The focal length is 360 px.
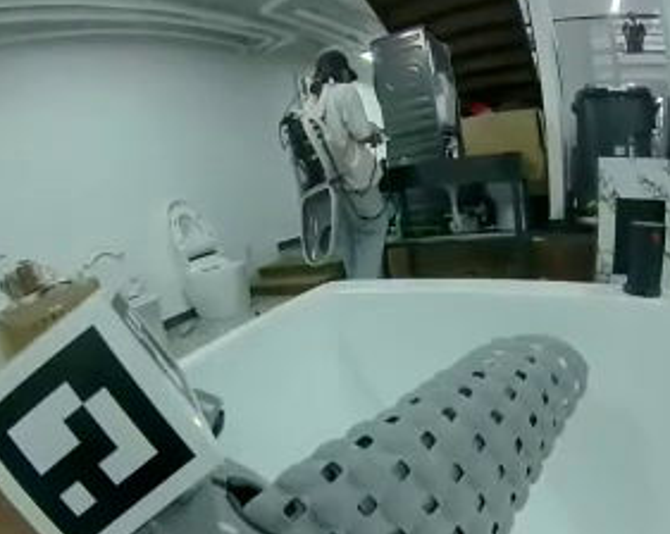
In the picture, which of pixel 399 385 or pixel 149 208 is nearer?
pixel 399 385

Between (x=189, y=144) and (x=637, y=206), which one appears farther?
(x=189, y=144)

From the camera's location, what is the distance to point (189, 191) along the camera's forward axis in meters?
3.238

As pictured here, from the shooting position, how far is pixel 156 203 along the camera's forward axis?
297.0 cm

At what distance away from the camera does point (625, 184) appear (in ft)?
5.460

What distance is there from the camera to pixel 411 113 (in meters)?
2.974

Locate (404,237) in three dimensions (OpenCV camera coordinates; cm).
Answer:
(53.6, -24.2, 287.7)

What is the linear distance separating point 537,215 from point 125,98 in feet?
11.189

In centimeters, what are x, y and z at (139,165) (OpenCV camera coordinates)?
(-159.1, -90.5, 290.2)

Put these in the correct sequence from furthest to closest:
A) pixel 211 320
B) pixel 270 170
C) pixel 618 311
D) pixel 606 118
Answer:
pixel 270 170 > pixel 211 320 > pixel 606 118 > pixel 618 311

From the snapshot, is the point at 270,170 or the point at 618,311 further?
the point at 270,170

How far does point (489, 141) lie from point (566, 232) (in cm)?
81.0

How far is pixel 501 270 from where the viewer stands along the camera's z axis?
263.1cm

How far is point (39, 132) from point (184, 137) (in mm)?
1244

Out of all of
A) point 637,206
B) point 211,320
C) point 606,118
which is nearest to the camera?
point 637,206

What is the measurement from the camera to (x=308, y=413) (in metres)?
0.483

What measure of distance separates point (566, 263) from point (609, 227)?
0.596 m

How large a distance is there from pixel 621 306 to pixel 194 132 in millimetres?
3648

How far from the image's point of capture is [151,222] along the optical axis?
291.2 centimetres

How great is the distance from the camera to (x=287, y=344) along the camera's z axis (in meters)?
0.497

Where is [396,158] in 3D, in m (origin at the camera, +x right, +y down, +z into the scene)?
(0.509, -0.919, 3.109)

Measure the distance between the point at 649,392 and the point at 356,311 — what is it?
407 mm

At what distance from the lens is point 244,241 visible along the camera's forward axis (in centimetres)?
368.5
